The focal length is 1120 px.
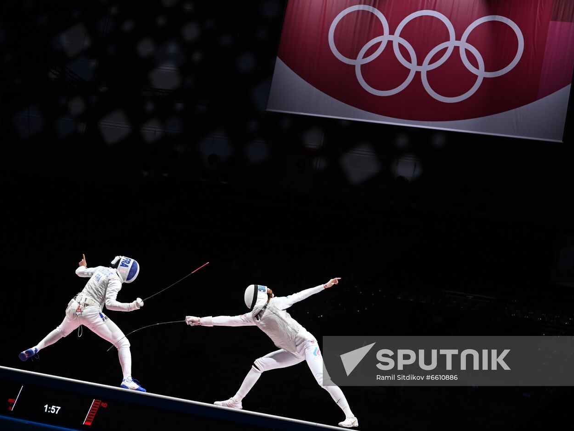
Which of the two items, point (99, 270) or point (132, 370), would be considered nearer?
point (99, 270)

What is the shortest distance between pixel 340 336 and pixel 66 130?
5838mm

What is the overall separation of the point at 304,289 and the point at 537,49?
4826 millimetres

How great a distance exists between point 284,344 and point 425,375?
3.97m

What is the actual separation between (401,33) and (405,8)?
369mm

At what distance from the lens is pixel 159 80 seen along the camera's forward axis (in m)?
18.0

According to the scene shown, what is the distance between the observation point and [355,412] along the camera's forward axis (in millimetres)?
14920

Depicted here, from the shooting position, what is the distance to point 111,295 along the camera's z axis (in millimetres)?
12562

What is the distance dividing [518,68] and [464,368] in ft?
13.8

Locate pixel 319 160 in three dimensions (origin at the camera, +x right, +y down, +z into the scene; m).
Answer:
(0.51, -0.86, 17.37)

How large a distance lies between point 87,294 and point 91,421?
297cm

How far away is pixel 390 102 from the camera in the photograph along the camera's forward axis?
15922mm

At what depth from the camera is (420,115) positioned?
15.7 metres

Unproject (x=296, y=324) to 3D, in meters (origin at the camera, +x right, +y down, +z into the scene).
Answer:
(0.10, 1.16, 11.91)

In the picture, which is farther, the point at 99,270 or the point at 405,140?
the point at 405,140

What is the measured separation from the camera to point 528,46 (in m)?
15.4

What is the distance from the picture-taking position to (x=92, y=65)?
719 inches

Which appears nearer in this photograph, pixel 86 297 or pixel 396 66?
pixel 86 297

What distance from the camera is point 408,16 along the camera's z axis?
52.6ft

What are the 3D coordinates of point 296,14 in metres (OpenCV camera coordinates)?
(0.14, -2.97, 16.50)

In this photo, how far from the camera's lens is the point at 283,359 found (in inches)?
469
